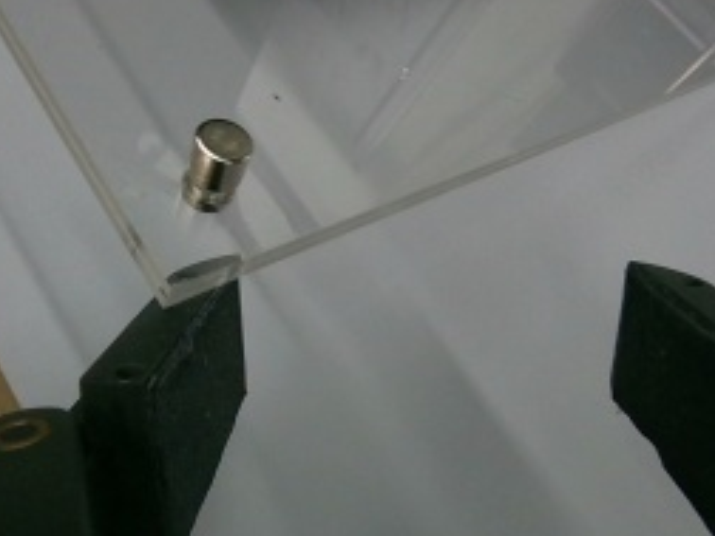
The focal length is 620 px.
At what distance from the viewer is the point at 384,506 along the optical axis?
115 millimetres

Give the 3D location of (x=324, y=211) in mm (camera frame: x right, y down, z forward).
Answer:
(-7, -13, 145)

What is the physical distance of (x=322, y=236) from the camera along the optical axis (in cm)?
14.1

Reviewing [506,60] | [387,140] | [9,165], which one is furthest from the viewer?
[506,60]

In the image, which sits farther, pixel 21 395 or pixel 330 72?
pixel 330 72

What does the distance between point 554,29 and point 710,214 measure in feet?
0.247

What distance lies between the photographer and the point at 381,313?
0.133m

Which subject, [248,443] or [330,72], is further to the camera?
[330,72]

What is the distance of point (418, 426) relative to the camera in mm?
123

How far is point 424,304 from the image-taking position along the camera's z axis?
0.136 meters

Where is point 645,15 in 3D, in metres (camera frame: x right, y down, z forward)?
(0.101, -0.089, 0.211)

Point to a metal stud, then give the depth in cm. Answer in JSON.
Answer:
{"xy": [219, 163], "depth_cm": 12.0}

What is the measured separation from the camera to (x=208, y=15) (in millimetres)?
163

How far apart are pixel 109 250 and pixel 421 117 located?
0.085 meters

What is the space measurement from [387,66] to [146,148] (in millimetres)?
71

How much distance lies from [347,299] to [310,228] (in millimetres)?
20

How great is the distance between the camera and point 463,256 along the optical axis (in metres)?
0.144

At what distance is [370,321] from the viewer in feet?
0.431
